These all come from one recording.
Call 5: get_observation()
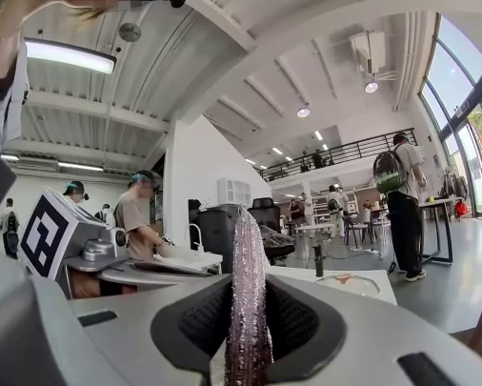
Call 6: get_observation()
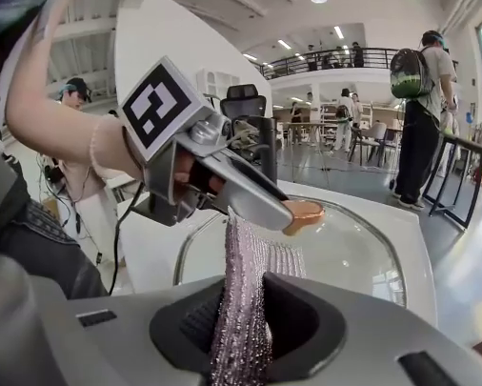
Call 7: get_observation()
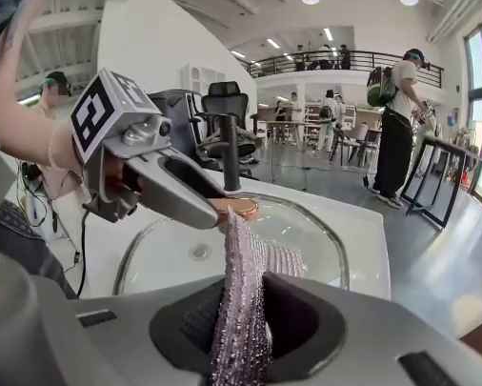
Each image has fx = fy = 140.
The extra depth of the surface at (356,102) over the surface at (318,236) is 3.43 metres.
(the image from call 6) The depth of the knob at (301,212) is 0.14 metres.
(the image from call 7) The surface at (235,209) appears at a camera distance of 0.15 metres.
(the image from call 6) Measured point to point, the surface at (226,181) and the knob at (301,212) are 0.08 metres apart.
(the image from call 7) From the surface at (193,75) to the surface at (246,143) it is 2.16 metres.
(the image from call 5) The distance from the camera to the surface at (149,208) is 3.37 metres.
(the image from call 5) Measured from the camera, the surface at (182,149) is 1.92 metres away.
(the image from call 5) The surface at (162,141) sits 2.40 metres from the camera.
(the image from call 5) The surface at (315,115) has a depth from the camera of 5.60 metres.
